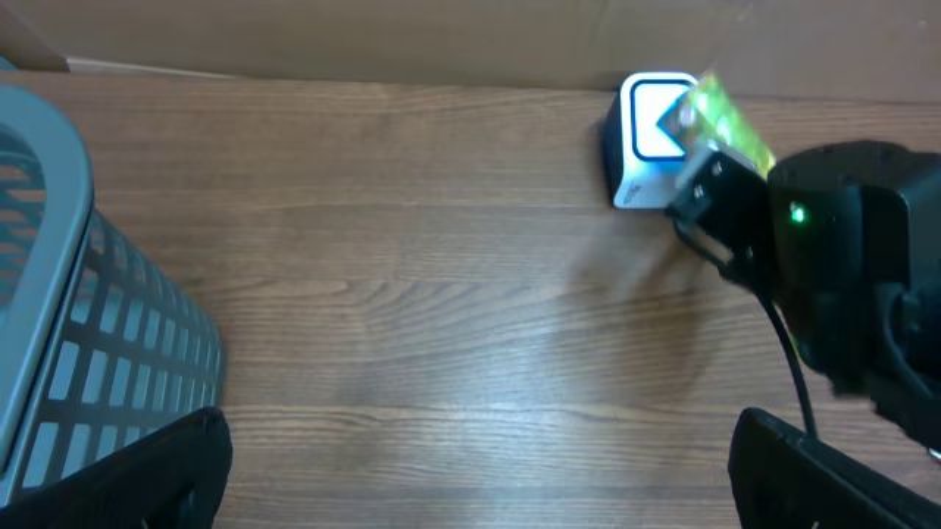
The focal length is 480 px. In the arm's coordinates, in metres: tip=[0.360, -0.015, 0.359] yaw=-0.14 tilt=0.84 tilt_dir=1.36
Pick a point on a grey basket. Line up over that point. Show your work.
Grey basket: pixel (112, 357)
Spot straight below the gripper: (441, 451)
Offset right in the picture ≈ -0.185 m
Offset up in the picture ≈ 0.044 m
Picture right, in the arm's axes = (cos(yaw), sin(yaw)) = (cos(-0.14), sin(-0.14)) = (0.990, -0.140)
Picture up, in the arm's axes = (-sin(yaw), cos(yaw)) = (0.140, 0.990)
Move = offset right × picture right + offset up × picture up = -0.185 × (0.990, -0.140) + 0.044 × (0.140, 0.990) = (-0.177, 0.069) m
Target = tip + move = (0.360, -0.015) + (-0.177, 0.069) = (0.183, 0.054) m
Length of the move = √((-0.177)² + 0.069²) = 0.190 m
Already lined up (within 0.02 m)? 0.190 ≥ 0.02, so no
